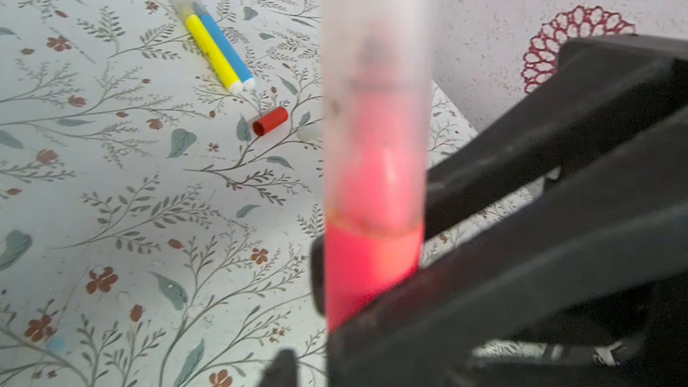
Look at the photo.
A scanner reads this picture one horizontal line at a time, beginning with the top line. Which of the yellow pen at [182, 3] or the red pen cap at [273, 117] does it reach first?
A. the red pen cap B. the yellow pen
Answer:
B
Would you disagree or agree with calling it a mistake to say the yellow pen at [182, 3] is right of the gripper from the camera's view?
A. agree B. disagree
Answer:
A
